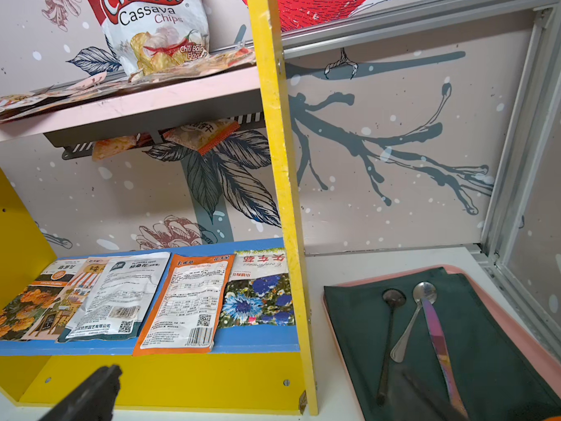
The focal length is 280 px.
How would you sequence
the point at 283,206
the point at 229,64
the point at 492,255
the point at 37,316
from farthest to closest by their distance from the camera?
the point at 492,255 → the point at 37,316 → the point at 283,206 → the point at 229,64

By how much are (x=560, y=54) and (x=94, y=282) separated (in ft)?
2.595

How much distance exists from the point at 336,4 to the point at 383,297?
18.91 inches

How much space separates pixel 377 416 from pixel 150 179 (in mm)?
615

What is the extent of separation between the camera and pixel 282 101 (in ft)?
0.715

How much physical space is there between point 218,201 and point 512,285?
24.77 inches

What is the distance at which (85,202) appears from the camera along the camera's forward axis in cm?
68.0

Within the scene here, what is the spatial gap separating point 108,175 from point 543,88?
0.853 meters

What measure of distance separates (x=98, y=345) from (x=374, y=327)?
42.2cm

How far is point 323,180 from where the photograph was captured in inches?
25.50

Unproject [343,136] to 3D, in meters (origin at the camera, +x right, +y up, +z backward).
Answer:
(0.125, 0.142, -0.602)

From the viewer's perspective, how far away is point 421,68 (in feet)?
1.763

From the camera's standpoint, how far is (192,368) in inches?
17.40

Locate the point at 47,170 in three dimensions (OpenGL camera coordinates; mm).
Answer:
(-583, 95, -639)

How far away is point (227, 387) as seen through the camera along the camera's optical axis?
41.3 centimetres

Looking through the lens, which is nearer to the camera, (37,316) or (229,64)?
(229,64)

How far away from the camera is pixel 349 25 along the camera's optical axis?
45.6 cm

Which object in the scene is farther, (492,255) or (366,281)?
(492,255)

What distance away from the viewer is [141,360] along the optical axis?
46.0cm

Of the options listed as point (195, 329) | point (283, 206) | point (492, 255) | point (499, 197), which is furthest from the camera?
point (492, 255)

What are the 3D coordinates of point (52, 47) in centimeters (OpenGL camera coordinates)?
(-45.5, 30.1, -51.6)

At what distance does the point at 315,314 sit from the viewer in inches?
20.58
